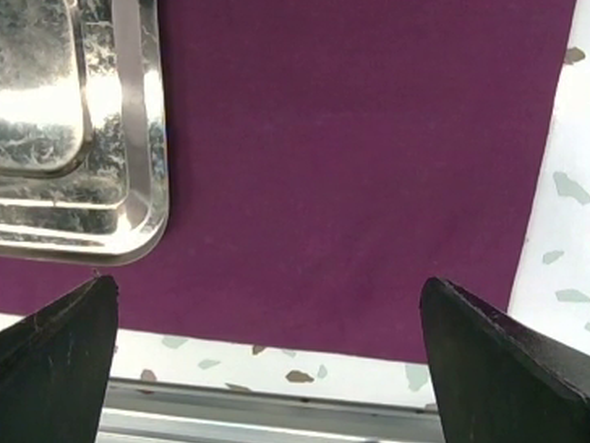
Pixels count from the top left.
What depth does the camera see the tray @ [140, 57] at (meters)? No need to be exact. 0.24 meters, roughly.
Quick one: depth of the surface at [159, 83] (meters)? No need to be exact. I'd say 0.25 meters.
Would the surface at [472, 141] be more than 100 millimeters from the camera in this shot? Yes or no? yes
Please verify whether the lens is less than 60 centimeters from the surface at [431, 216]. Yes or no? yes
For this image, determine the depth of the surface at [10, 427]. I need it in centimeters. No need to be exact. The depth is 9 centimeters.
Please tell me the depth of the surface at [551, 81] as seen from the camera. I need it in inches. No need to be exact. It's about 9 inches away.
